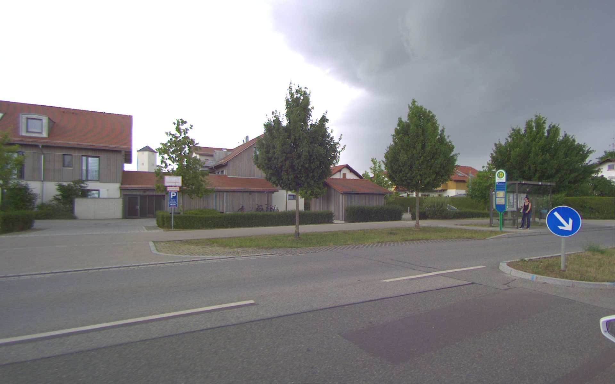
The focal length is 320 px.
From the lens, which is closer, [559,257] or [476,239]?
[559,257]

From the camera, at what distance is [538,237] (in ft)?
41.7

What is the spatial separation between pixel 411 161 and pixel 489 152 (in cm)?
966

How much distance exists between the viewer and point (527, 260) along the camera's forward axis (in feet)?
22.6

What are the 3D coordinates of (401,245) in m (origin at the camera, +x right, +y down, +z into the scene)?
(2.93, 1.57, 10.05)

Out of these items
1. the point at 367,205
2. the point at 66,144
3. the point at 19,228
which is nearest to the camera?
the point at 19,228

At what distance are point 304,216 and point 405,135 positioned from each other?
25.9 ft

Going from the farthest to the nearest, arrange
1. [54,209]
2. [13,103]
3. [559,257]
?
[13,103] → [54,209] → [559,257]

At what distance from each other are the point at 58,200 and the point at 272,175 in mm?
21562

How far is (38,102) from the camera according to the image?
30.2 meters

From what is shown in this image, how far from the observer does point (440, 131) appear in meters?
16.4

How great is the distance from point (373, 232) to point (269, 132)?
6.46m

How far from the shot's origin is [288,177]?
13.0m

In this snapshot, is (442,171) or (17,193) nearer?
(442,171)

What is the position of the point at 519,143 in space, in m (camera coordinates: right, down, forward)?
(13.77, -3.22, 20.69)

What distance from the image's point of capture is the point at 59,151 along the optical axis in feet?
88.1

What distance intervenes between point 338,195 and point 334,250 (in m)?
15.4

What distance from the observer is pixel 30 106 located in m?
29.3

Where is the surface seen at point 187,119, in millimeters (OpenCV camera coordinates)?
(-6919, -4070, 17862)

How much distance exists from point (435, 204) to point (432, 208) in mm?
480

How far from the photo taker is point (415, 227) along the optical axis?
1699 cm

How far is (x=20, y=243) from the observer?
10802mm

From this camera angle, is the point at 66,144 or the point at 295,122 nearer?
the point at 295,122
